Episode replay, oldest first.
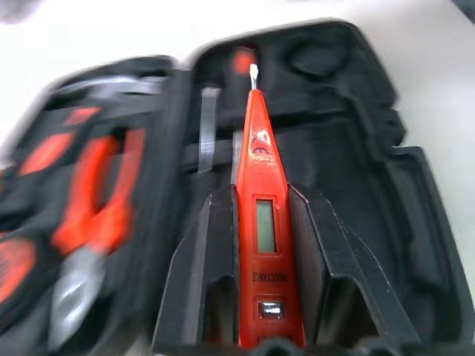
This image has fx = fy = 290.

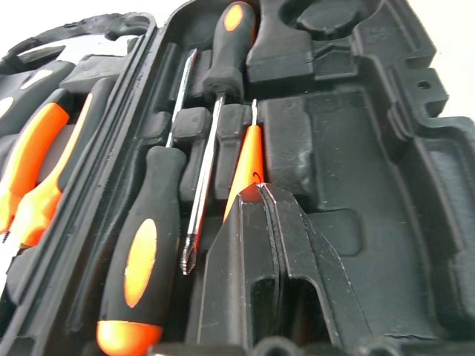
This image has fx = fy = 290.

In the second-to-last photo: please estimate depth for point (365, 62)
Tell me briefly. Estimated at 205 mm.
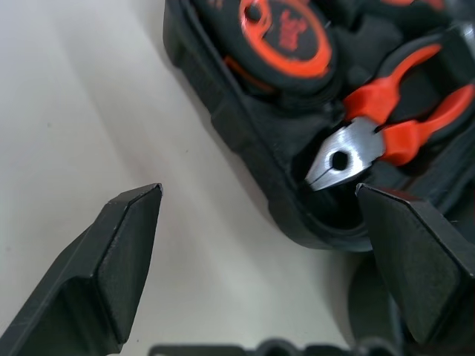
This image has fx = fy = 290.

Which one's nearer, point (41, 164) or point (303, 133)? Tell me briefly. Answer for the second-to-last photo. Closer: point (303, 133)
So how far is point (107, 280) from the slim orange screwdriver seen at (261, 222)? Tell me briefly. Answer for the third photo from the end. Best guess: 113 mm.
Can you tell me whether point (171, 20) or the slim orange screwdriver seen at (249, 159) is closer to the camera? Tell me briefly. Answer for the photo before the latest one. Closer: the slim orange screwdriver seen at (249, 159)
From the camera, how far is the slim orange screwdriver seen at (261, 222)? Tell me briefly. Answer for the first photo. Close to 81 mm.
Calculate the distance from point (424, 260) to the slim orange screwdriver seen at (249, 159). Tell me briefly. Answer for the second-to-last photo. approx 72 mm
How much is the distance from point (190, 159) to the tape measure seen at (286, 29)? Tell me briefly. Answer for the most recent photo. My estimate is 75 mm.
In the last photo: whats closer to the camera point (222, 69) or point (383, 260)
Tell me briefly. Point (383, 260) is nearer.
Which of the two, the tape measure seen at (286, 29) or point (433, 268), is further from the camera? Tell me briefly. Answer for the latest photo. The tape measure seen at (286, 29) is further away.
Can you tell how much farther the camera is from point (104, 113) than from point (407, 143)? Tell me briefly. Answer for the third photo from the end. Point (104, 113) is 52 mm farther back.
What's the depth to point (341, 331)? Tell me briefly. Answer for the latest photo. Estimated at 143 mm.
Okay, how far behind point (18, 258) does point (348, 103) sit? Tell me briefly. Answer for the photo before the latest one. 27 mm more distance.
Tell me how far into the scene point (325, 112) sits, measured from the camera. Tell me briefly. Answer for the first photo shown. Point (325, 112) sits about 199 mm away.
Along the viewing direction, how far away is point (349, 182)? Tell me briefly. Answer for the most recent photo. Looks like 137 mm.
